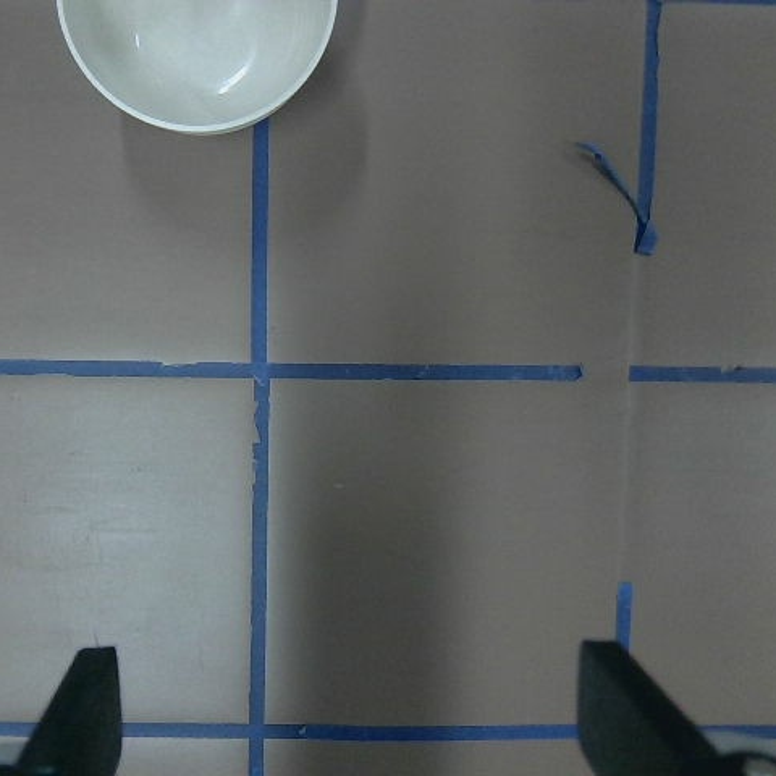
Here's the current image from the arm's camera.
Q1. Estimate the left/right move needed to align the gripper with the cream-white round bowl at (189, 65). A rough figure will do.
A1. Relative to the jaws, the side-to-side position of the cream-white round bowl at (189, 65) is 74 mm to the left.

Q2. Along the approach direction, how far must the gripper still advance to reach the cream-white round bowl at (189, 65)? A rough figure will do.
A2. Only counting the approach direction, the cream-white round bowl at (189, 65) is forward of the fingertip plane by 330 mm.

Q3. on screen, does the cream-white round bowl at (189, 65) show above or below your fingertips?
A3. The cream-white round bowl at (189, 65) appears above the fingertips in the picture.

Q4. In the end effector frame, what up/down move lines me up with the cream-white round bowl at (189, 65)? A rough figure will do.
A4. Measured in the wrist cam image, the cream-white round bowl at (189, 65)'s vertical distance from the end effector's aim line is 223 mm up.

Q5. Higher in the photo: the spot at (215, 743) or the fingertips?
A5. The fingertips are higher in the photo.

